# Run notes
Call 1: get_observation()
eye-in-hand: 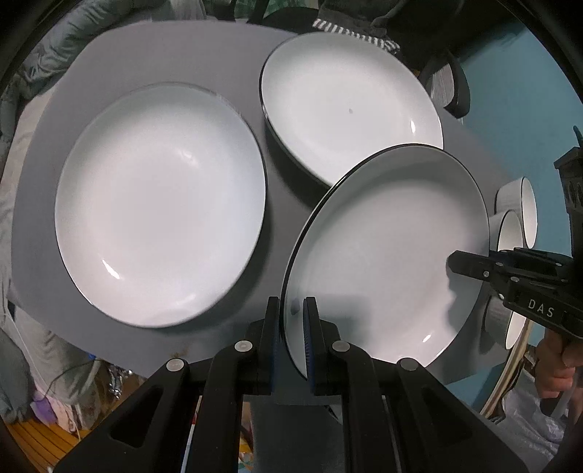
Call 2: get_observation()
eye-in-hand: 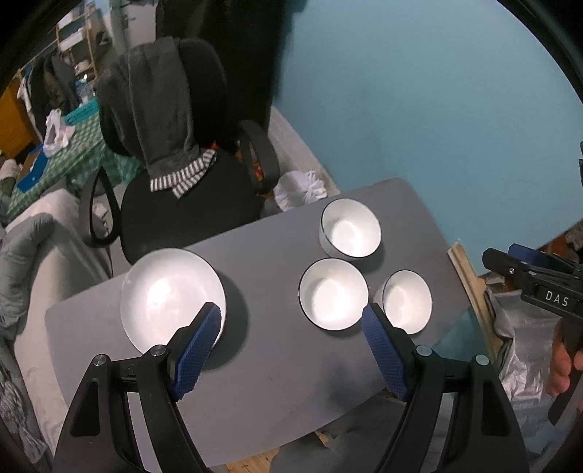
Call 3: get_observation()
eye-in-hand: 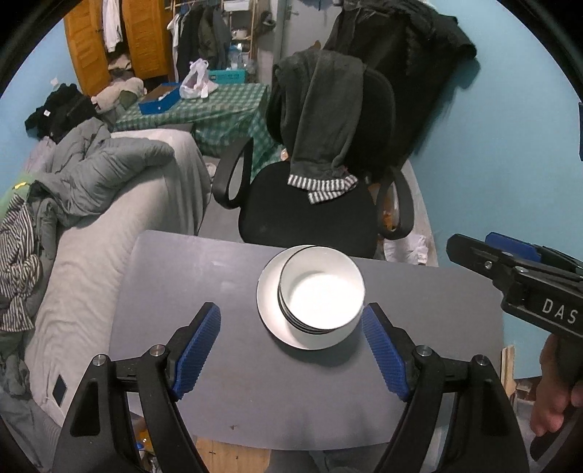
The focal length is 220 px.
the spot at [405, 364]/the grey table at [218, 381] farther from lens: grey table at [218, 381]
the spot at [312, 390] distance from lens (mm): 311
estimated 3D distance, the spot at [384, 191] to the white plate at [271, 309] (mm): 626
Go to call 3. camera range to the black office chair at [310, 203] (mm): 745
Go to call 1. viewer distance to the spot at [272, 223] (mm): 164
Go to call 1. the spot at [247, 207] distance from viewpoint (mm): 138
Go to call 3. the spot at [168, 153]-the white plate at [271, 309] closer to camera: white plate at [271, 309]
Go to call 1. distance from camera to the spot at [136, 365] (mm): 144
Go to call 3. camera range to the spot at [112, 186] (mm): 656
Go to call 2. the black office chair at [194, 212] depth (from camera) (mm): 624
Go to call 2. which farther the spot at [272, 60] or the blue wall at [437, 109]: spot at [272, 60]
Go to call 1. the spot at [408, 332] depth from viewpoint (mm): 151
